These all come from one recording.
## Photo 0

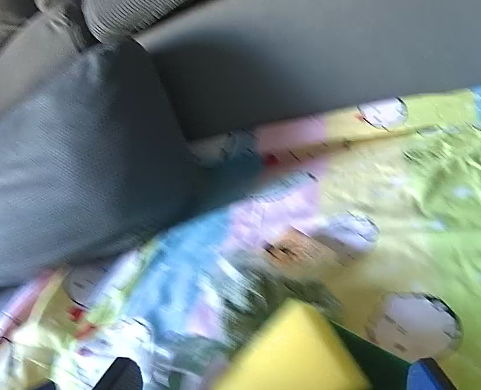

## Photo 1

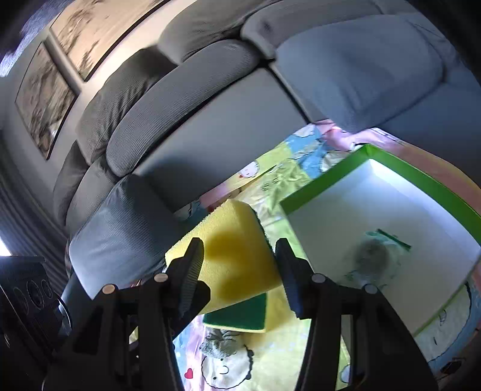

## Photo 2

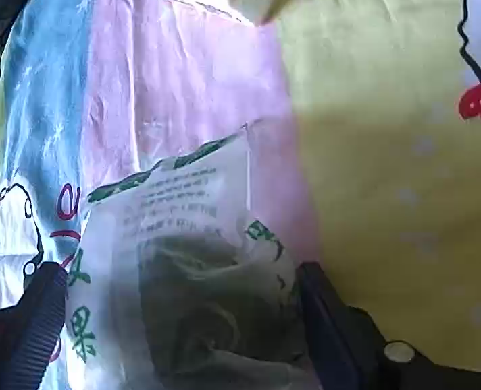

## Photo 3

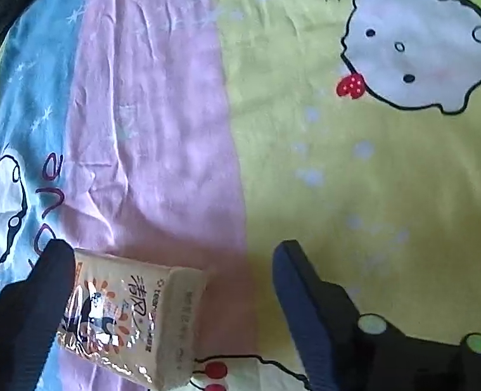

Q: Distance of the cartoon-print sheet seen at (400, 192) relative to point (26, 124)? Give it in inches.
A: 10
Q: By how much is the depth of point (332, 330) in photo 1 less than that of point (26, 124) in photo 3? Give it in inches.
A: 8
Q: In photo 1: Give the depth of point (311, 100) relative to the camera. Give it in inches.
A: 17
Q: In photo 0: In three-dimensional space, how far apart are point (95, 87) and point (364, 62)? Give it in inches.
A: 16
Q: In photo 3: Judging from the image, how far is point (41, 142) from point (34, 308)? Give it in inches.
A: 8
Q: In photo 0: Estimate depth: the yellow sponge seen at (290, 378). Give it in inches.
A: 7
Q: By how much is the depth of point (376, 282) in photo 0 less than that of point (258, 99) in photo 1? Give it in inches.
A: 11
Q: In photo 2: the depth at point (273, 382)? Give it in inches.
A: 4
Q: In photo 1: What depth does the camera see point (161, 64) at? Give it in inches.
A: 22
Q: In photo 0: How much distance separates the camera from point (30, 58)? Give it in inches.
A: 26
